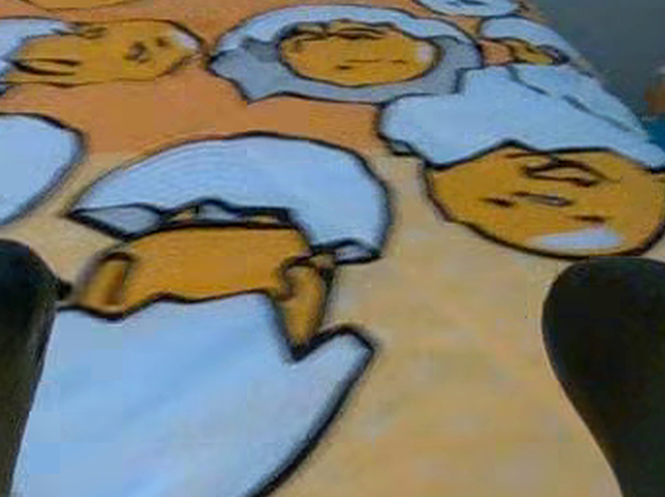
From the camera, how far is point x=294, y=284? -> Looks like 316 mm.
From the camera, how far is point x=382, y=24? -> Looks like 595 mm.
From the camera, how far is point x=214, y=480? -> Looks like 237 mm.
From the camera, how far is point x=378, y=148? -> Looks like 418 mm.
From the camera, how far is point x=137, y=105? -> Looks like 444 mm.
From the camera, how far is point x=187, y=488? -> Looks like 234 mm.
